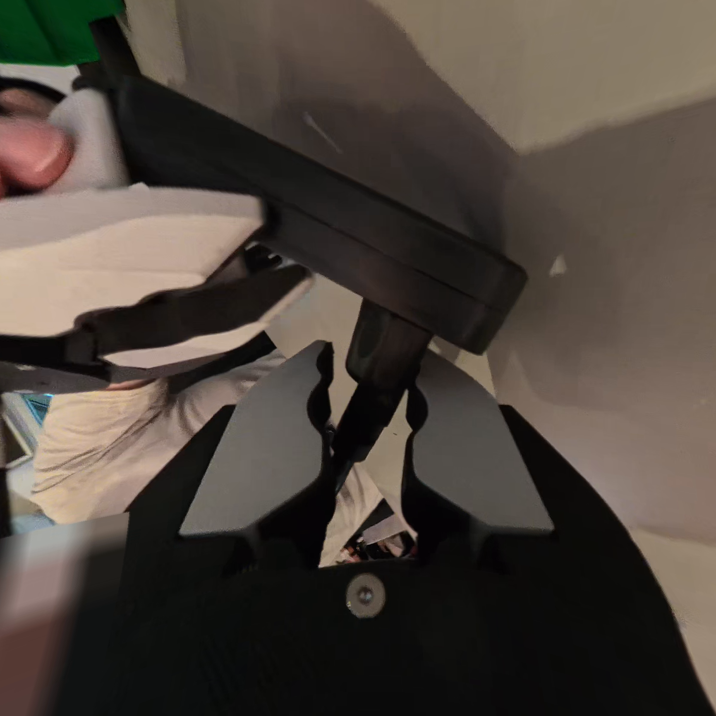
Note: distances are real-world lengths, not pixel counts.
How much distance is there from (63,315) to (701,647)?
0.817 ft

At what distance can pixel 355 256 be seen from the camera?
0.271 feet

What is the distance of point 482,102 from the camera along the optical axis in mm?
85

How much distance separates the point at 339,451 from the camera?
0.113 m

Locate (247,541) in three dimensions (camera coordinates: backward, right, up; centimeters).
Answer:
(-6.3, -2.0, -3.4)

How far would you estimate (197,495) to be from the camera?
7.0 cm

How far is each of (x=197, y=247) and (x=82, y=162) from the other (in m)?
0.034

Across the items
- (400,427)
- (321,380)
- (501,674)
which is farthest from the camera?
(400,427)

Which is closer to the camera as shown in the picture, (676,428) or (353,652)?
(353,652)

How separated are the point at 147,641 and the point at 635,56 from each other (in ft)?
0.411

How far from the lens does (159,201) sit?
0.244ft

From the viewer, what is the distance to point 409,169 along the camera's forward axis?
0.378ft

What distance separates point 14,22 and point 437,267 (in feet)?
0.960

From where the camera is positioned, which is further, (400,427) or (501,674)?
(400,427)

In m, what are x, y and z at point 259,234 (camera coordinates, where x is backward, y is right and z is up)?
(-0.085, -0.024, 0.031)

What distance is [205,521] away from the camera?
0.215 ft

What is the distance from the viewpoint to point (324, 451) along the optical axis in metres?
0.080

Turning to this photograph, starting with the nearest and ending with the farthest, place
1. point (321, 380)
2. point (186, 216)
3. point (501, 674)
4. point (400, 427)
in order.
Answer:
point (501, 674) < point (186, 216) < point (321, 380) < point (400, 427)

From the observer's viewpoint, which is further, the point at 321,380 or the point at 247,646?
the point at 321,380

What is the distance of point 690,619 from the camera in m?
0.121

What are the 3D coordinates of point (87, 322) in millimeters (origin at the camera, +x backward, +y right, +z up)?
(-135, -105, 14)

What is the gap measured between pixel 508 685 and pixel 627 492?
106mm

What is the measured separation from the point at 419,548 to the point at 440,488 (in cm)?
15.4
